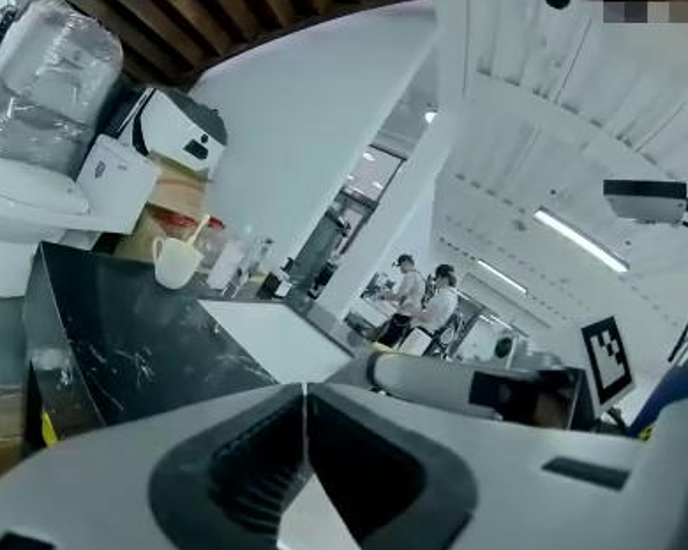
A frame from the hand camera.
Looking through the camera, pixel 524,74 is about 59 inches away.
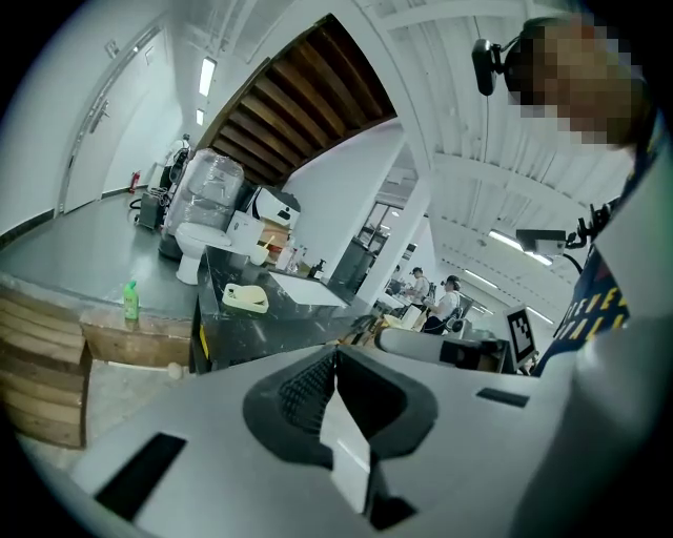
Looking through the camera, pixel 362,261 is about 93 inches away.
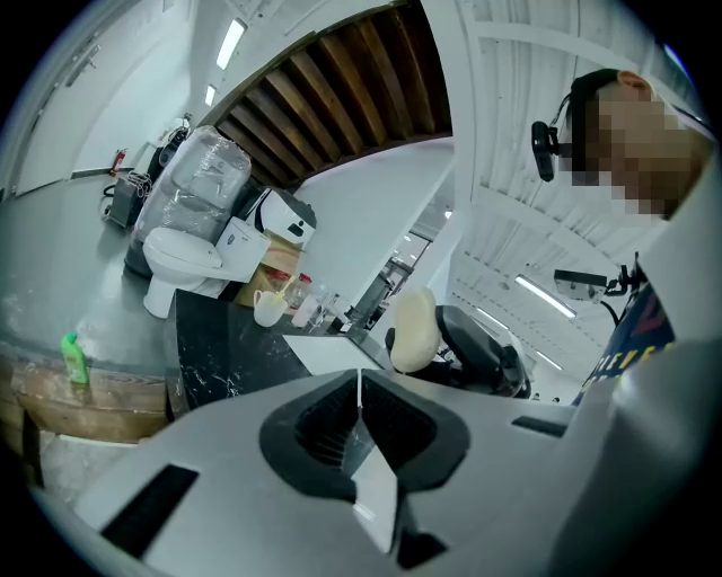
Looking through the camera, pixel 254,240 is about 36 inches away.
